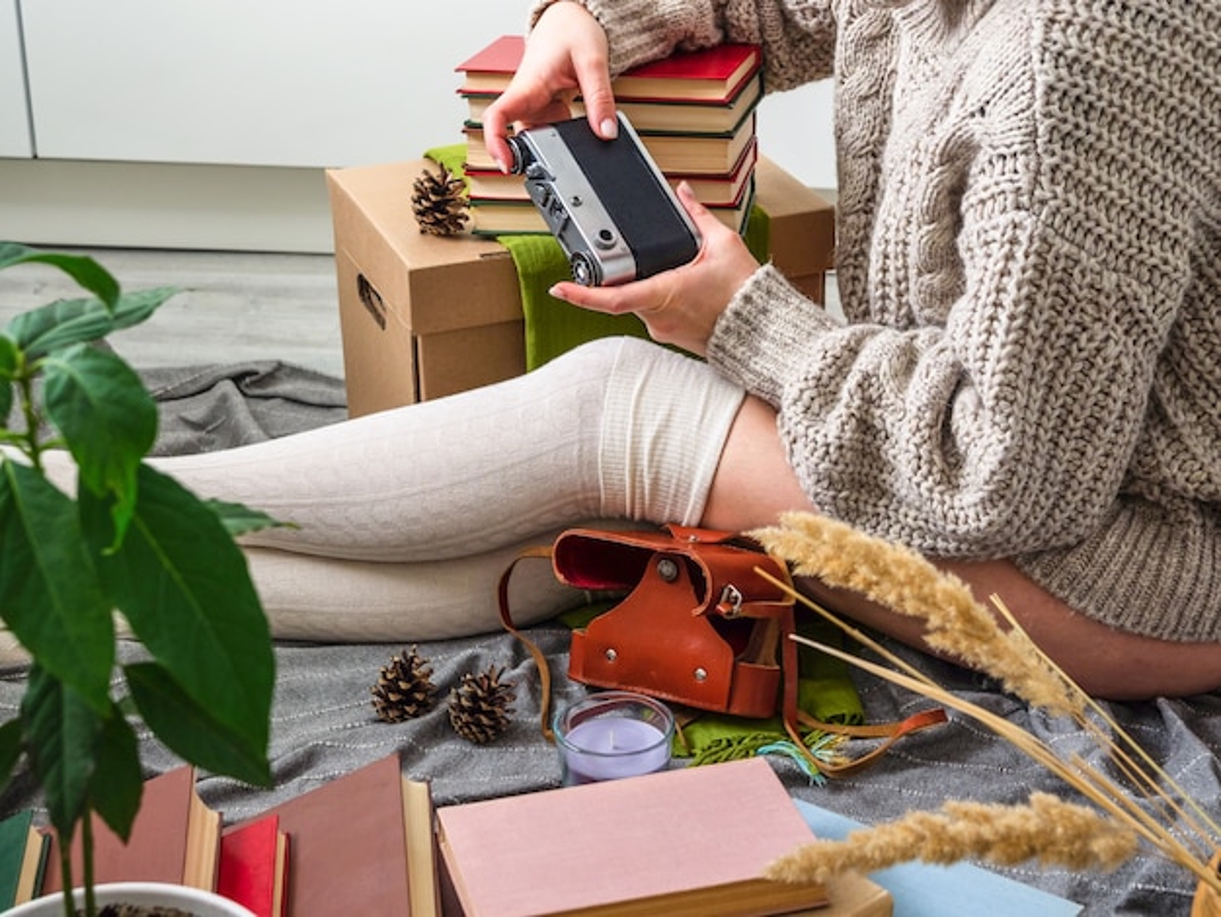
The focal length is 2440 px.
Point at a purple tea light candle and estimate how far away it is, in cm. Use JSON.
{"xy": [613, 738], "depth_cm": 144.5}
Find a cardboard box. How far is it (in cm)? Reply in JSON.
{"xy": [474, 285], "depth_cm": 172.3}
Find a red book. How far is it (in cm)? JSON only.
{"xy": [634, 82], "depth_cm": 168.4}
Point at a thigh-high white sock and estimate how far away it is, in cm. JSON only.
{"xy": [467, 490], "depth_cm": 159.3}
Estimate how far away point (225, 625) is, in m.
0.97
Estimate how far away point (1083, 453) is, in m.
1.45
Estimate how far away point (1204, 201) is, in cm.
143.6
